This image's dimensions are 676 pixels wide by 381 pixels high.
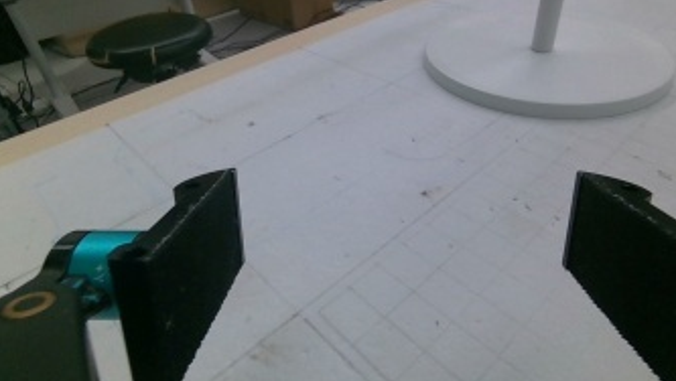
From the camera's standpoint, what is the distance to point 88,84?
189.1cm

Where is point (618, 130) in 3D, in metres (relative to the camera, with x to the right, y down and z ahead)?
(0.195, -0.042, 0.294)

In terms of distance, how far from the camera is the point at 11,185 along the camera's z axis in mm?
308

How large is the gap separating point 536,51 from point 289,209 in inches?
10.67

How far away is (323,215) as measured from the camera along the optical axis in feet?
0.84

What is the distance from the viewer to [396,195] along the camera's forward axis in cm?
26.4

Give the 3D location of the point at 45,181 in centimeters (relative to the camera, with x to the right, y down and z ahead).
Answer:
(-19.8, -0.6, 30.8)

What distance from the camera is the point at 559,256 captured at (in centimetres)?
21.6

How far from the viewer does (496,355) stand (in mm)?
181

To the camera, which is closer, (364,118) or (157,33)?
(364,118)

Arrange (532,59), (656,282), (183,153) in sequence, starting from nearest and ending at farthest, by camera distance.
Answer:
(656,282) → (183,153) → (532,59)

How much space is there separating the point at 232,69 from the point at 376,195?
237 mm

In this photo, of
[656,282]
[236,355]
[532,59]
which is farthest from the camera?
[532,59]

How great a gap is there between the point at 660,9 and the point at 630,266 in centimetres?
53.5

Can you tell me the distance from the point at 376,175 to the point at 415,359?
12.6 centimetres

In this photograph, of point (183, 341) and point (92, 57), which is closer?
point (183, 341)

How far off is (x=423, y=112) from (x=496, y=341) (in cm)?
19.5

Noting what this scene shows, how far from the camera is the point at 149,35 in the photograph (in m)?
1.11

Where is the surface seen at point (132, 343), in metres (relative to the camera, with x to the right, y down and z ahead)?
(-0.033, 0.025, 0.073)

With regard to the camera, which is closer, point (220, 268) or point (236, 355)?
point (220, 268)

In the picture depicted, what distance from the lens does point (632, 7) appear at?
474mm

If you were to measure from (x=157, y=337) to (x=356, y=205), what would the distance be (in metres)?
0.19

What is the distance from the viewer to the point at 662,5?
470 mm
